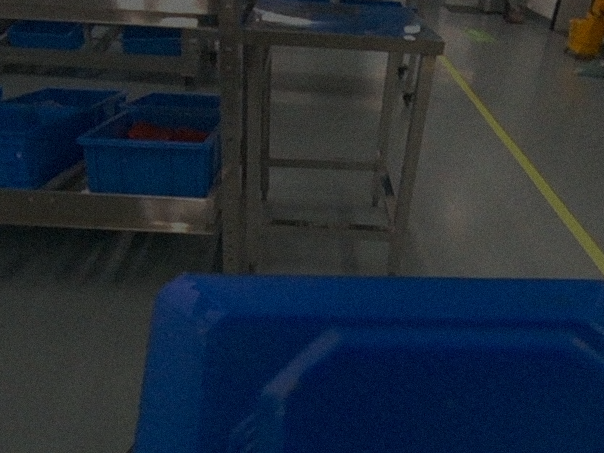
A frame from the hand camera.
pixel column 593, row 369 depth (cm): 6.4
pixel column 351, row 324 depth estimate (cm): 6.9
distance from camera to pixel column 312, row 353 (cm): 6.3
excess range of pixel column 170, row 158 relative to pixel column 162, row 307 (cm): 151.4
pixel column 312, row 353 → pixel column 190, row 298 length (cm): 2.2
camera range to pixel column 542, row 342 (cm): 6.5
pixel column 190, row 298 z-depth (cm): 7.7
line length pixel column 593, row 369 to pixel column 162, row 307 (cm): 5.4
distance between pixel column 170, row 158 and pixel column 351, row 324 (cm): 158.0
